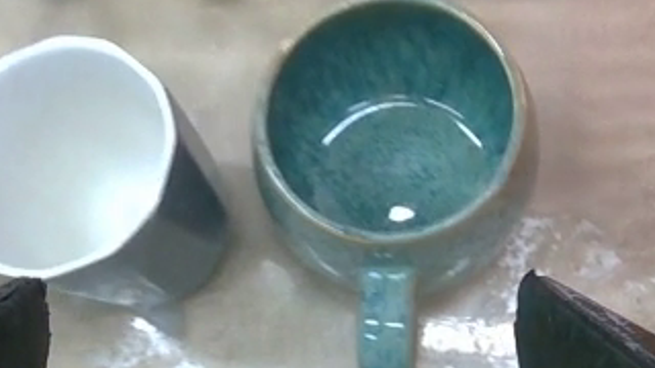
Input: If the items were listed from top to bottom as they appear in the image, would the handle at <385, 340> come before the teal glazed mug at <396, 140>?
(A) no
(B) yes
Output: A
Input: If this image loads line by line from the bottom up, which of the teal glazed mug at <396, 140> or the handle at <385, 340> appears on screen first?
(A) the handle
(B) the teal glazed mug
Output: A
